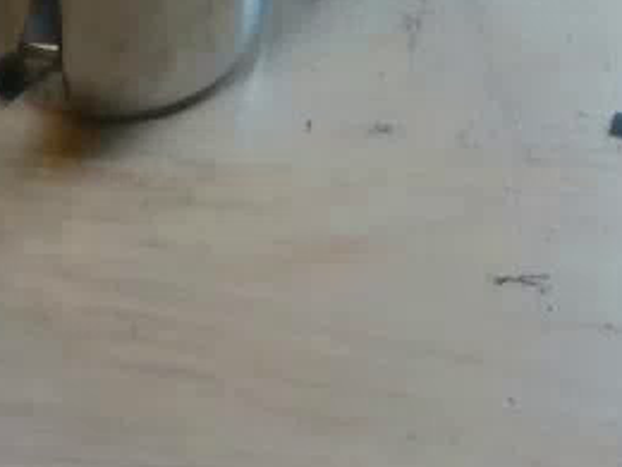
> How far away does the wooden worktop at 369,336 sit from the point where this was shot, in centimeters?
31.4 cm
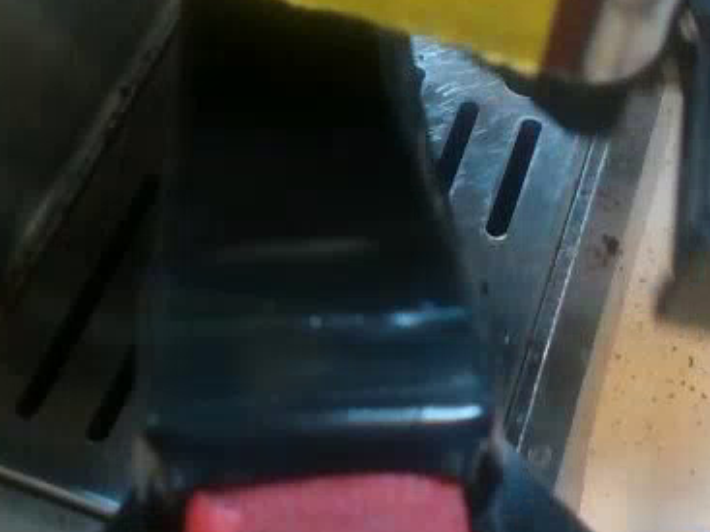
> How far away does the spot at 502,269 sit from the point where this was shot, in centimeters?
26.7 cm
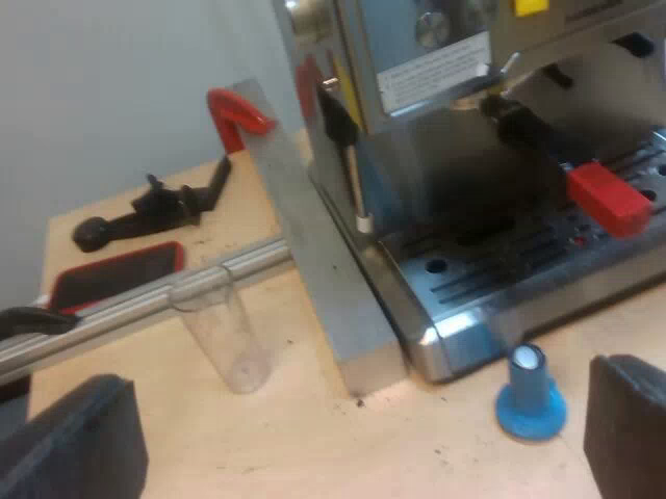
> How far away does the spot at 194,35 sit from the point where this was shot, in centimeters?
92.3 cm
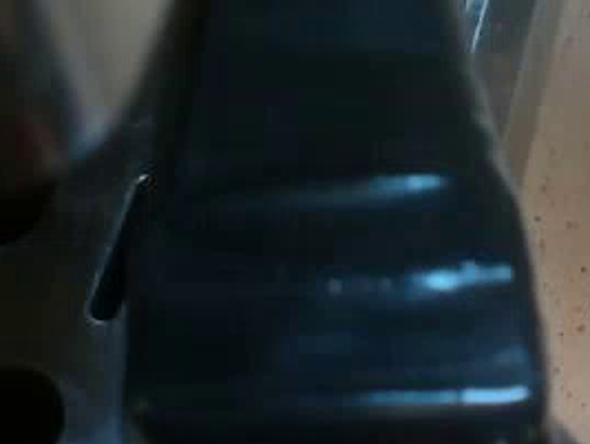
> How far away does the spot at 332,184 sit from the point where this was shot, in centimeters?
9.1 cm
